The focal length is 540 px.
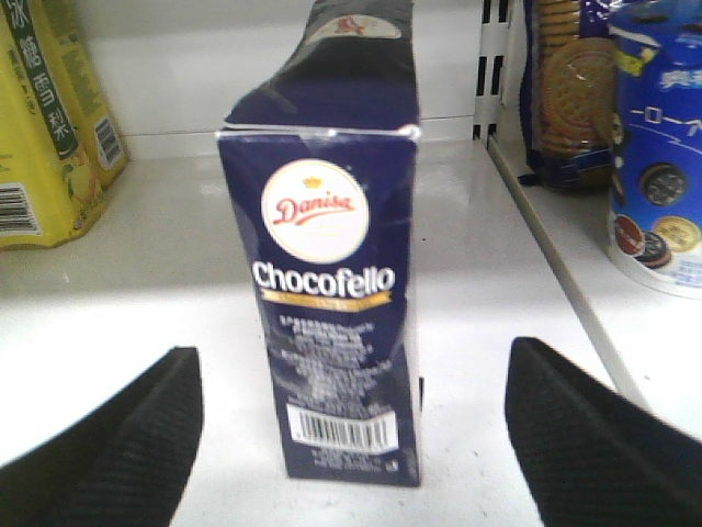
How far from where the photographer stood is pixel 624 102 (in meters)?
0.223

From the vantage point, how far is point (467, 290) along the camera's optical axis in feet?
0.874

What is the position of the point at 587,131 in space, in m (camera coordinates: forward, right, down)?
(0.308, 0.132, -0.066)

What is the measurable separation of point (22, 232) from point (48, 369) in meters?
0.126

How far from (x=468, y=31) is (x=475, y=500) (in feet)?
1.049

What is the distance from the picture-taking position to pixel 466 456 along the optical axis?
188mm

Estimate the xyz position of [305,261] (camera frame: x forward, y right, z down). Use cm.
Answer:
(12.6, -1.1, 0.3)

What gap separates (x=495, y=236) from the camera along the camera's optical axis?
304 millimetres

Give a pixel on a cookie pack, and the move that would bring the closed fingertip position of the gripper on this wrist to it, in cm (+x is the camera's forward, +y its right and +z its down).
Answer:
(570, 89), offset (18.5, 12.2, -11.9)

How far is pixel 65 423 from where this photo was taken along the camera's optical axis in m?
0.215

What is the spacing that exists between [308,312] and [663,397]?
14.1 cm

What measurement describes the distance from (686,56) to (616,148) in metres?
0.054

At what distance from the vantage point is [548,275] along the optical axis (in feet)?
0.886

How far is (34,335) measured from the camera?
0.858ft

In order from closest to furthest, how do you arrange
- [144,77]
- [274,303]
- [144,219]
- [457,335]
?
[274,303]
[457,335]
[144,219]
[144,77]

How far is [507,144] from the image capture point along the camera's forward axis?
1.329 feet

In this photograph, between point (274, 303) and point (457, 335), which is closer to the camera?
point (274, 303)

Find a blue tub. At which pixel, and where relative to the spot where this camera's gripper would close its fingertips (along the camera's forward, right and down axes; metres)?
[658,142], offset (0.092, 0.119, -0.071)

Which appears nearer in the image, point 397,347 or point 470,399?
point 397,347
